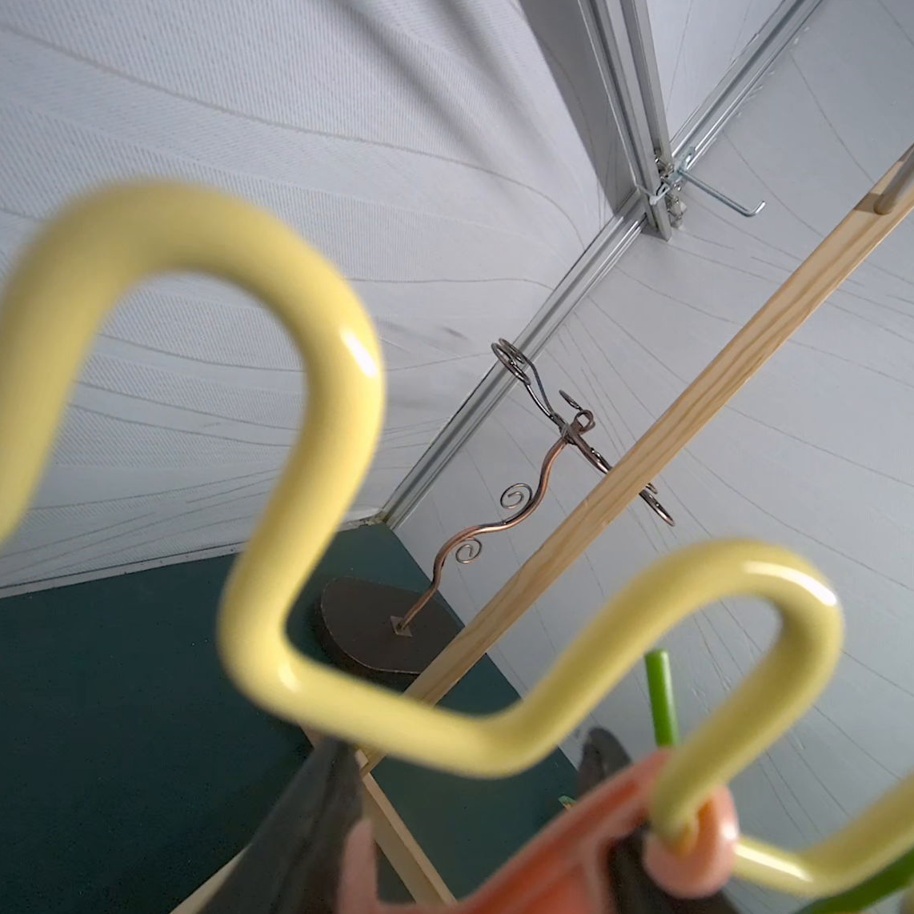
Work out how far the gripper fingertips are from the pink clothespin seen at (551, 861). Tell me briefly.
=> The pink clothespin seen at (551, 861) is 0.8 inches away.
